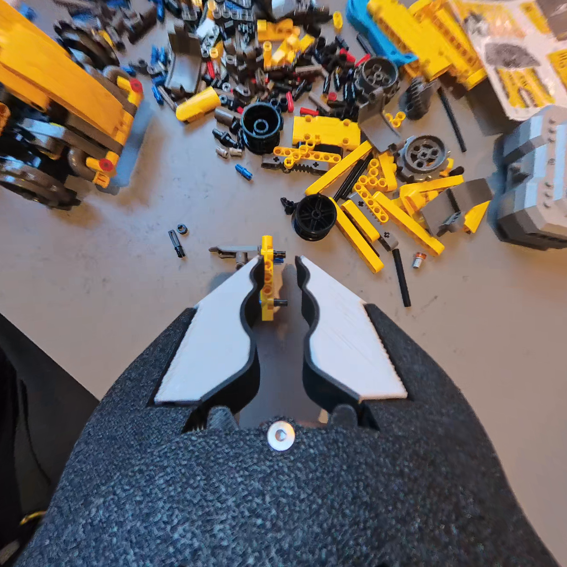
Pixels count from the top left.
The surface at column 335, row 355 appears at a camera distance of 75 mm.
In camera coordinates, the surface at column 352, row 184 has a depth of 196 mm.
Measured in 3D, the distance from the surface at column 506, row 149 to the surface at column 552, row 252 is 95 mm.
